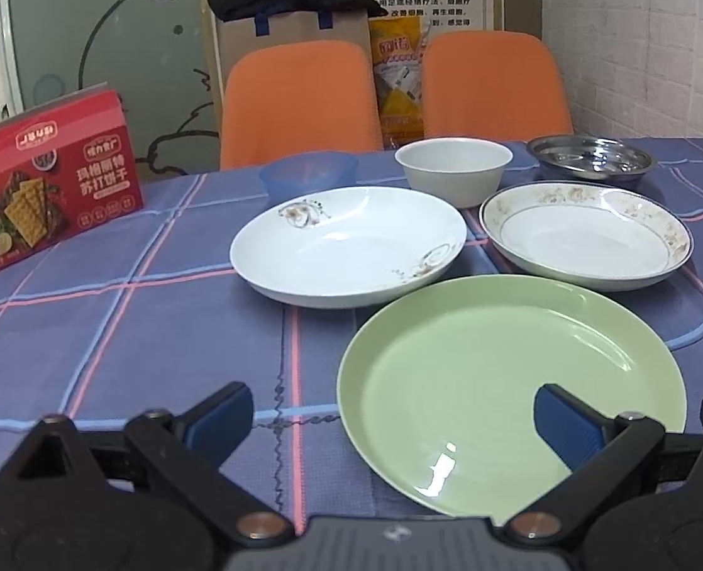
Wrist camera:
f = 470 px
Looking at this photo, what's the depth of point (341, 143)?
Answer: Point (341, 143) has a depth from the camera of 0.970 m.
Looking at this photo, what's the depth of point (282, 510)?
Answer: Point (282, 510) has a depth from the camera of 0.190 m.
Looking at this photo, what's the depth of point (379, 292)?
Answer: Point (379, 292) has a depth from the camera of 0.277 m.
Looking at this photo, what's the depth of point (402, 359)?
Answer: Point (402, 359) has a depth from the camera of 0.265 m.
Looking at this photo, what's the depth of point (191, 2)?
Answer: Point (191, 2) has a depth from the camera of 1.252 m.
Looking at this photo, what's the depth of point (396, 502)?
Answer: Point (396, 502) has a depth from the camera of 0.189 m.
